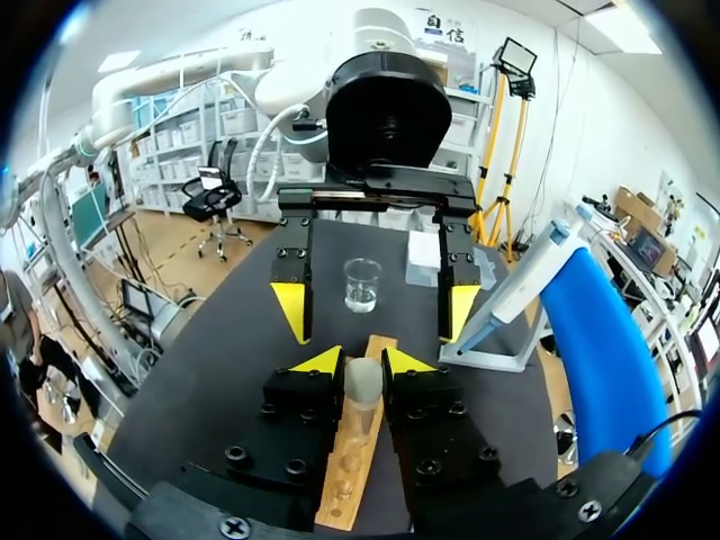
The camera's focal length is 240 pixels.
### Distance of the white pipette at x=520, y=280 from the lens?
19.3 centimetres

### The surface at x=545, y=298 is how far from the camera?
18.3 centimetres

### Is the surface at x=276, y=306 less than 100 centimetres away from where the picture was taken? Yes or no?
Yes

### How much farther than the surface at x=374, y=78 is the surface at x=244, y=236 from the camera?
186.3 centimetres

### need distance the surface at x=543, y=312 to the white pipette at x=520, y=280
12.5 centimetres

